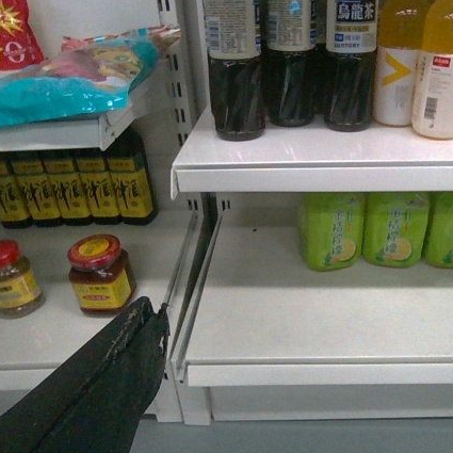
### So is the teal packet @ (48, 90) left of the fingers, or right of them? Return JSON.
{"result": "left"}

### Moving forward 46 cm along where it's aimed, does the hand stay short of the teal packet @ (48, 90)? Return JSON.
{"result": false}

